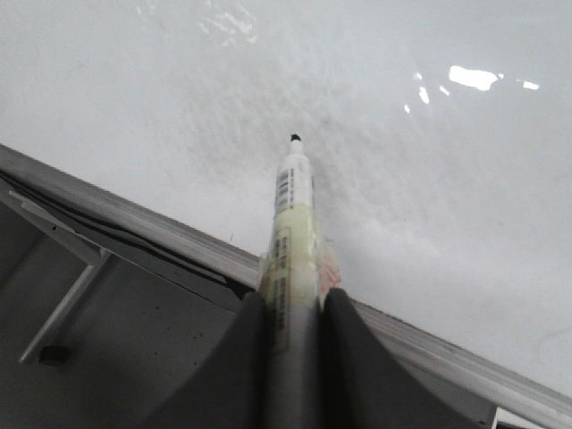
Q1. For this image, determine the depth of point 89,276.
A1. 116 cm

Q2. For this photo, is point 81,399 or point 399,307 closer to the camera?
A2. point 399,307

Q3. Point 419,99 — depth?
A3. 19 cm

Q4. Which of these is closer to the viewer: point 400,67 or point 116,74?
A4. point 400,67

Q5. How far is it from point 89,276 over to point 419,99?
A5. 115 cm

Q6. Distance of point 248,309 from the lens?
A6. 10 cm

Q7. Distance from point 248,309 to point 399,307?
A7. 15 cm

